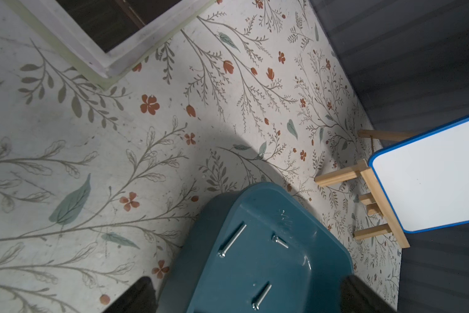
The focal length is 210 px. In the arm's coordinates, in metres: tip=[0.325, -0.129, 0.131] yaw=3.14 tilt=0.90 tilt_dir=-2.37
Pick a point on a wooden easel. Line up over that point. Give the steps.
Wooden easel: pixel (393, 225)
Where the gripper would land: (156, 243)
Offset right in the picture ≈ 0.357 m
Offset up in the picture ≈ -0.013 m (measured in the arm's xy plane; from this camera angle, the point appears above the landing spot)
Picture right, in the arm's axes = (cos(yaw), sin(yaw)) = (cos(3.14), sin(3.14)) = (-1.000, 0.002)
Picture up, in the arm's axes = (-sin(yaw), cos(yaw)) = (-0.002, -1.000)
Move = offset right × picture right + offset up × picture up = 0.357 × (-1.000, 0.002) + (-0.013) × (-0.002, -1.000) = (-0.357, 0.014) m
New position = tip + move = (0.325, -0.129) + (-0.357, 0.014) = (-0.032, -0.115) m
Length of the move = √((-0.357)² + 0.014²) = 0.357 m
Lined up before moving (within 0.02 m)? 0.357 ≥ 0.02, so no
